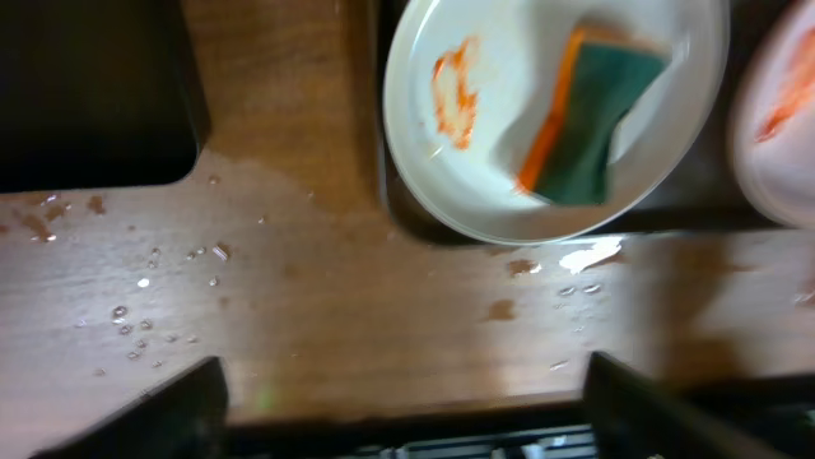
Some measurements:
In the wrist camera frame, the gripper points at the sponge at (613, 65) by going up.
In the comparison of the white plate at (460, 182) and the small black tray at (697, 203), the gripper's nearest is the white plate.
In the gripper's forward direction, the gap from the tips to the sponge at (613, 65) measures 0.155 m.
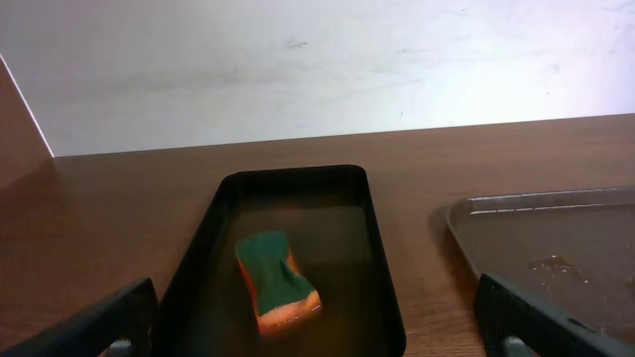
In the wrist camera frame, the gripper points at the sponge at (285, 297) by going down.
In the gripper's forward direction, the gap from the tips to the brown tray at (550, 239) measures 0.205 m.
